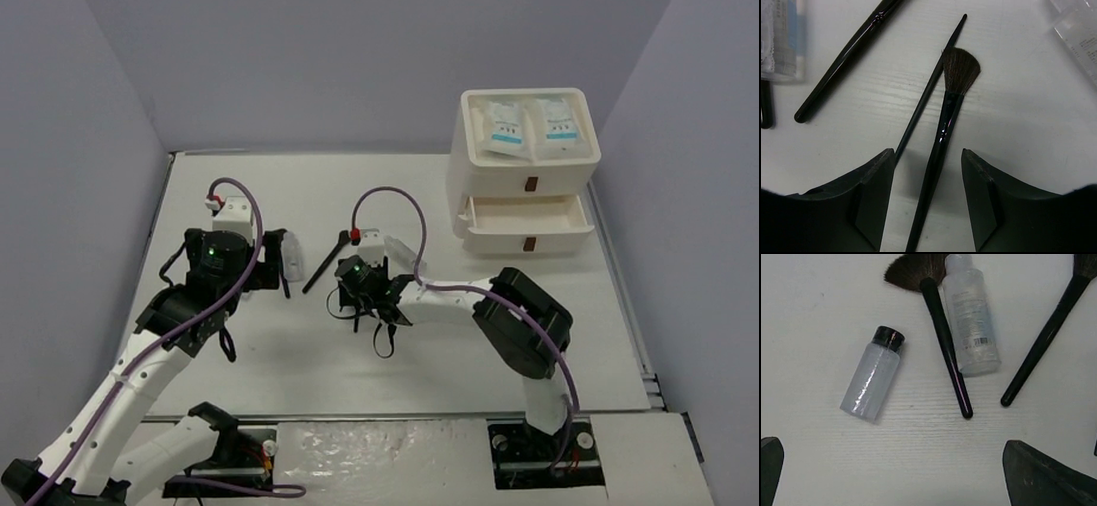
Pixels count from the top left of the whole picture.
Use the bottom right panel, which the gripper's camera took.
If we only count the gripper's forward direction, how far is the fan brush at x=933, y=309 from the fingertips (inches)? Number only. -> 9.1
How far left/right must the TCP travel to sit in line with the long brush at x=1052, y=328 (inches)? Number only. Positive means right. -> +5.7
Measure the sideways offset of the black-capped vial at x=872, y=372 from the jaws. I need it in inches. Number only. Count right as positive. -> -1.1
